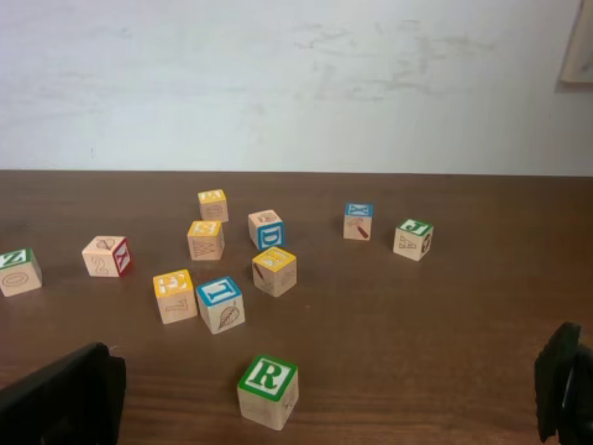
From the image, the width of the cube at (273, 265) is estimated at 3.9 cm.
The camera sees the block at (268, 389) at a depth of 25.1 cm.
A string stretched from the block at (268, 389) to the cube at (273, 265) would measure 13.1 cm.
